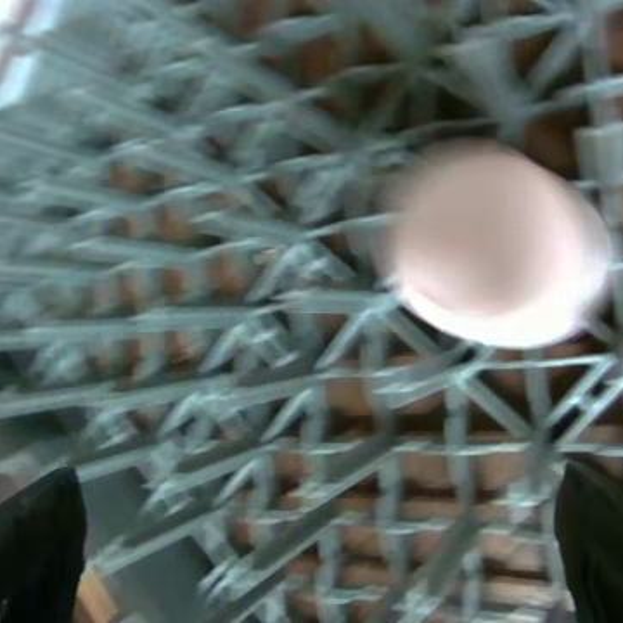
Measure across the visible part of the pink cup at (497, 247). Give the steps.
Real span ~ 5.8 cm
Opposite edges: (446, 332), (544, 169)
Span in the image = sqrt((544 - 446)**2 + (332 - 169)**2) = 190 px
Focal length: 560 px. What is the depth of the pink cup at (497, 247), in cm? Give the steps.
Depth = focal length * real span / span in the image = 560 * 5.8 / 190 = 17.1 cm
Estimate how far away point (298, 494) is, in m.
0.315
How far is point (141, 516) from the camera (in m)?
0.350
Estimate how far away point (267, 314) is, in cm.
31.4
